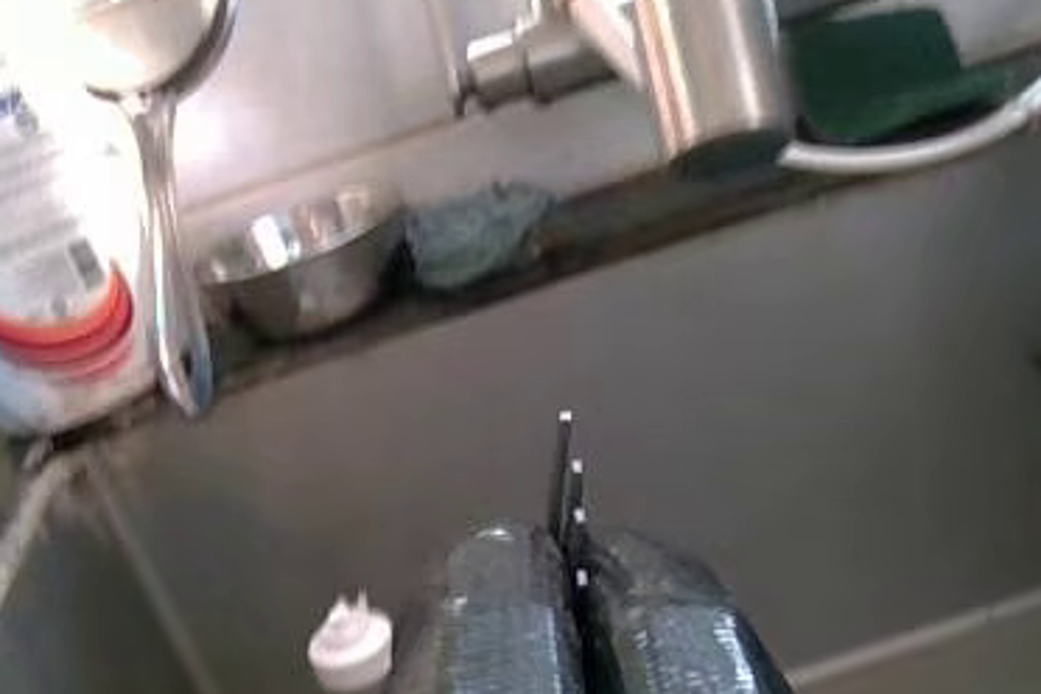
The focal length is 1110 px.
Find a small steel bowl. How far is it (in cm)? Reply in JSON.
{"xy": [303, 270], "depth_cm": 40.7}
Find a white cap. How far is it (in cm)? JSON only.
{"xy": [351, 642], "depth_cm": 36.4}
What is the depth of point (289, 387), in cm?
41.9
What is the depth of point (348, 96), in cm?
44.0
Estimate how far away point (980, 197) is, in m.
0.42
